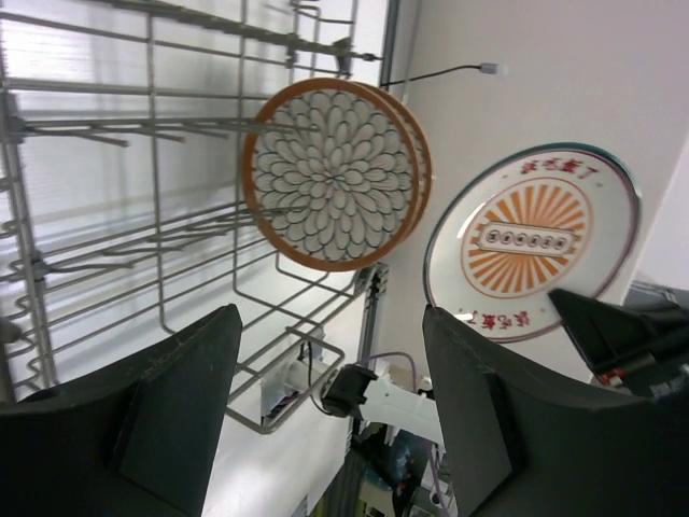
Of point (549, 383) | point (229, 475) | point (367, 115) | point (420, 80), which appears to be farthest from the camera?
point (420, 80)

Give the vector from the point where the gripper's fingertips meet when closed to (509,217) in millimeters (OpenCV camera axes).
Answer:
(145, -55, 212)

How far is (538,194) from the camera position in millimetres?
352

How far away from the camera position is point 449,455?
0.368 feet

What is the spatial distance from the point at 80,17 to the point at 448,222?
0.310 metres

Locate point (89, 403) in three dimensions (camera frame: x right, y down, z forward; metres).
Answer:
(-0.041, 0.023, 0.066)

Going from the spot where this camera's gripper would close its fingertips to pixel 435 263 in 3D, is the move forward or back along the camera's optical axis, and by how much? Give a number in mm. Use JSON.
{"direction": "forward", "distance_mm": 208}

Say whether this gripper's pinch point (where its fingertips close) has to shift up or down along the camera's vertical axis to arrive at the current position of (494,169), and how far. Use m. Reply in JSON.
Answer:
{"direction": "up", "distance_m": 0.087}

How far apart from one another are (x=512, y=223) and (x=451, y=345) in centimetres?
29.2

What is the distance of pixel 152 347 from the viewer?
4.03 inches

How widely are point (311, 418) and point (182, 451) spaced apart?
0.910 metres

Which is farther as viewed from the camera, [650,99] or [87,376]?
[650,99]

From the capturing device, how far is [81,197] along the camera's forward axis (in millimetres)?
336

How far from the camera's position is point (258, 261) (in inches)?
23.64

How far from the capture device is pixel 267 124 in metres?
0.452

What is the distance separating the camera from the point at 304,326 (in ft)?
2.573

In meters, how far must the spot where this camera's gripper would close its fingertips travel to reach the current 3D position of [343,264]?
0.324

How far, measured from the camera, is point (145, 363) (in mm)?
91

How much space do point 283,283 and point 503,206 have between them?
1.368 feet

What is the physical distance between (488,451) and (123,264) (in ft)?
1.284

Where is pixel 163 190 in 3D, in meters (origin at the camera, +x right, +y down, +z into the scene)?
(-0.179, -0.066, 0.405)

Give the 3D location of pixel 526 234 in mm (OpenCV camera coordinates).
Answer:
(160, -22, 378)

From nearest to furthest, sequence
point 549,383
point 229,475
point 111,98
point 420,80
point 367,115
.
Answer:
point 549,383 < point 111,98 < point 367,115 < point 229,475 < point 420,80

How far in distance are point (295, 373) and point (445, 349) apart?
2.237ft

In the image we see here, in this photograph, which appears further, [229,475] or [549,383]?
[229,475]

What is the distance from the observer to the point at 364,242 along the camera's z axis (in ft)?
1.525

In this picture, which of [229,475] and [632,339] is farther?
[229,475]
